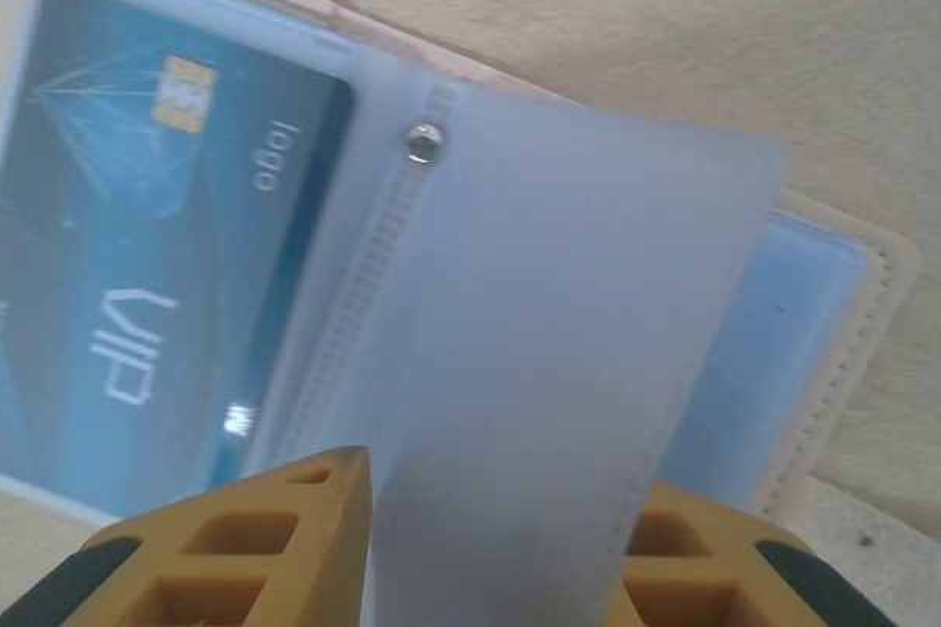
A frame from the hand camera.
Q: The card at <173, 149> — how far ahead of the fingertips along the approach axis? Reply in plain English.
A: The forward distance from the fingertips along the gripper's pointing direction to the card at <173, 149> is 34 millimetres.
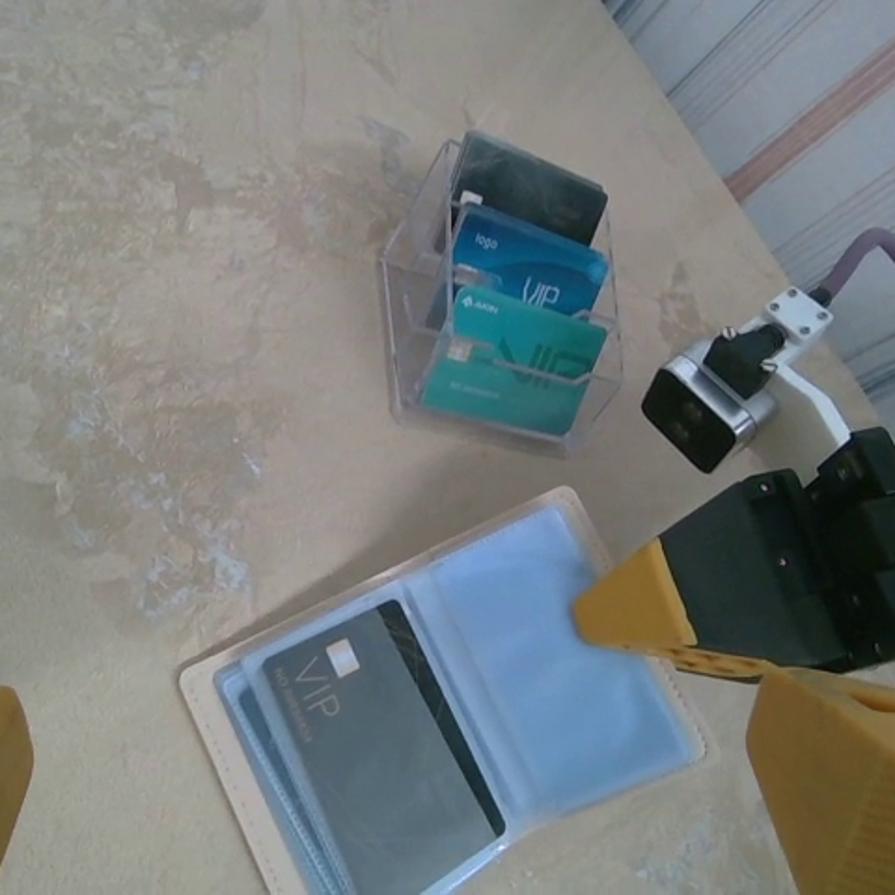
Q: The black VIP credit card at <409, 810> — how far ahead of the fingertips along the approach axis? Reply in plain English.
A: The forward distance from the fingertips along the gripper's pointing direction to the black VIP credit card at <409, 810> is 96 millimetres.
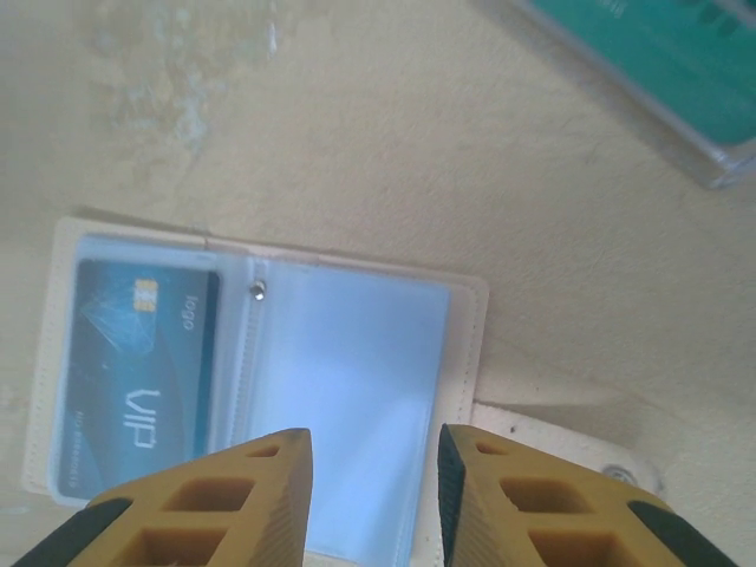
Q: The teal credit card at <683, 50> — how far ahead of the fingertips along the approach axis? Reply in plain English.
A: The forward distance from the fingertips along the gripper's pointing direction to the teal credit card at <683, 50> is 73 millimetres.
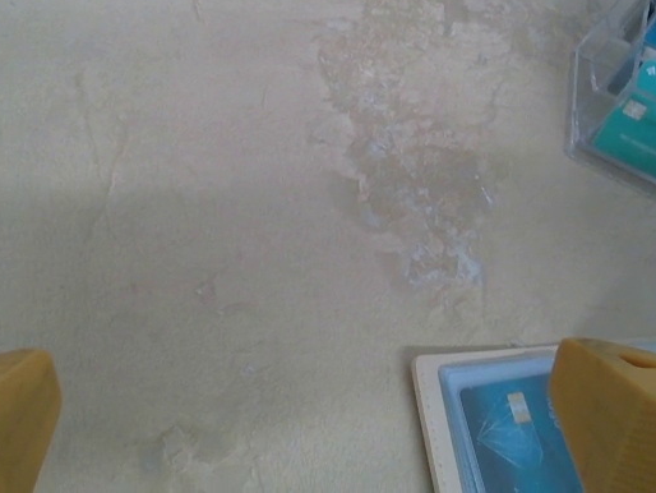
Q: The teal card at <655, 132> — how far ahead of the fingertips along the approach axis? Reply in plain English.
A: The forward distance from the fingertips along the gripper's pointing direction to the teal card at <655, 132> is 195 millimetres.
